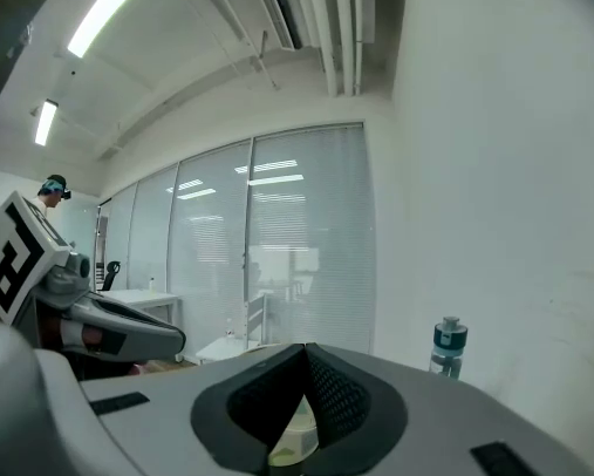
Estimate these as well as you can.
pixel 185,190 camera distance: 194 cm
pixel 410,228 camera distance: 115 cm
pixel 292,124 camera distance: 164 cm
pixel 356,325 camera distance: 120 cm
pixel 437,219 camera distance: 75 cm
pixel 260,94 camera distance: 187 cm
